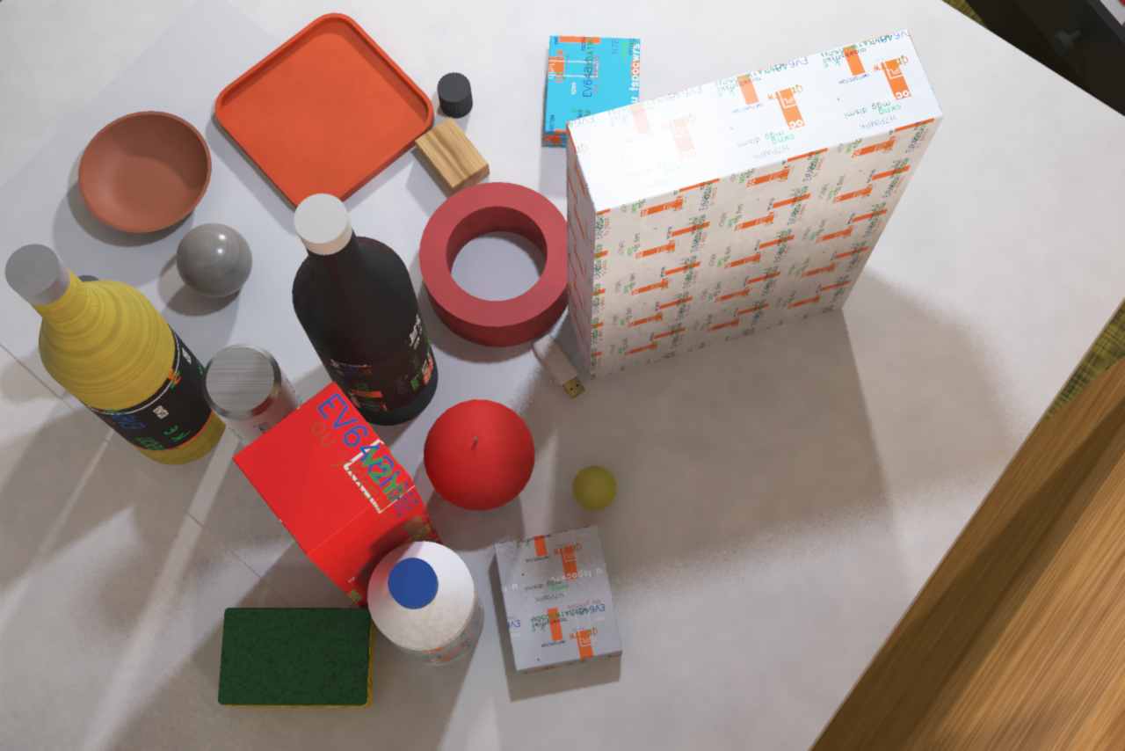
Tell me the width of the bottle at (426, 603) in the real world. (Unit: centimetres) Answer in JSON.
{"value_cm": 6.6}
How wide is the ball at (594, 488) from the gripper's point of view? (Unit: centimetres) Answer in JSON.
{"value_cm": 3.2}
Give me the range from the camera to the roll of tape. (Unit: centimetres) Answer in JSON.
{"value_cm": 108.1}
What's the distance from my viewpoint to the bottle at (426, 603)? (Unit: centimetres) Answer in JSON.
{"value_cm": 86.8}
